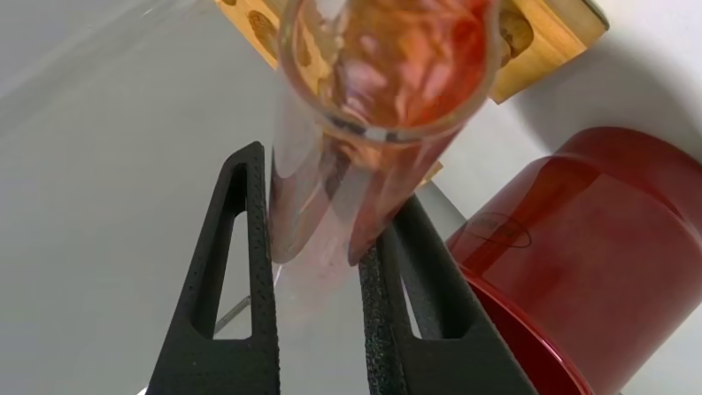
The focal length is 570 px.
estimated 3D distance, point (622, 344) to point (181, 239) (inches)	10.8
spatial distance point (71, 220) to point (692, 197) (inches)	13.6
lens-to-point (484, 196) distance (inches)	15.1
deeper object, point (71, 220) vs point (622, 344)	point (71, 220)
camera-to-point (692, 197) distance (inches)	8.7
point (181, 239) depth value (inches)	15.2
